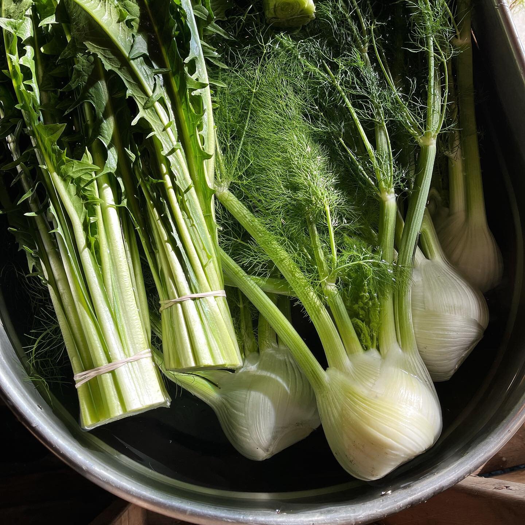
Based on the photo, the length of the beige rubber band at (108, 367) is estimated at 0.063 m.
